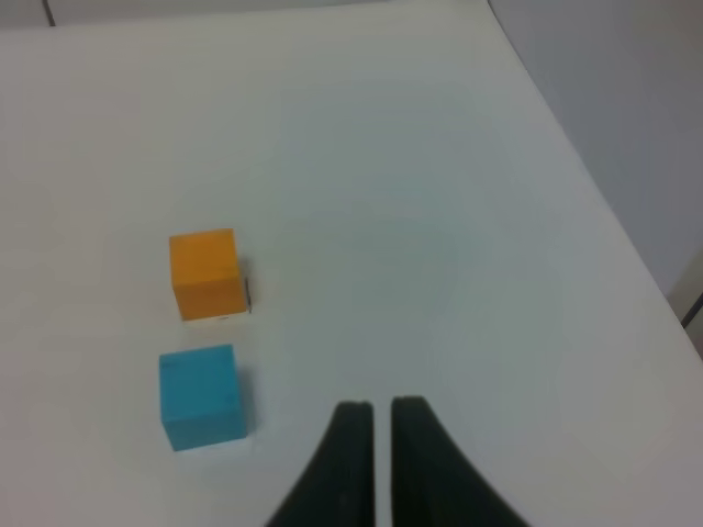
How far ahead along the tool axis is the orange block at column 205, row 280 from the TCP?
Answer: Along the gripper's pointing direction, the orange block at column 205, row 280 lies ahead of the fingertips by 278 millimeters.
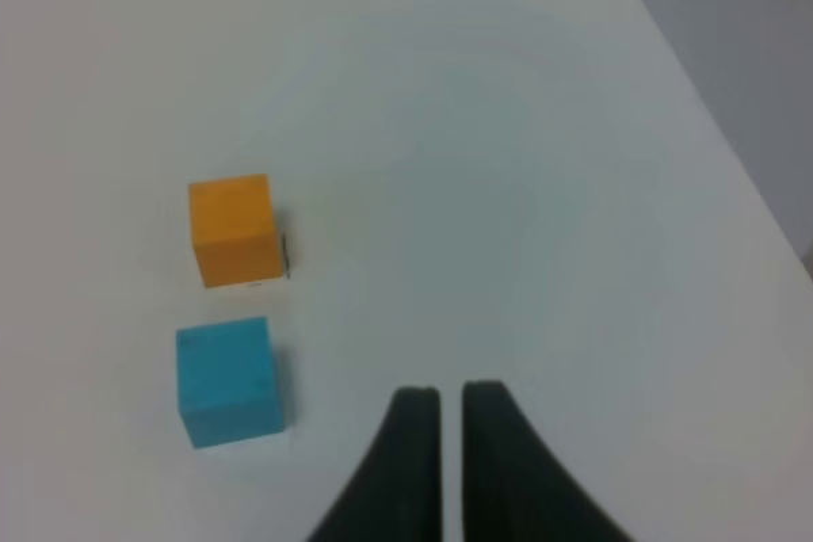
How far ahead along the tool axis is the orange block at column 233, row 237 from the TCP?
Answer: Along the gripper's pointing direction, the orange block at column 233, row 237 lies ahead of the fingertips by 278 millimeters.
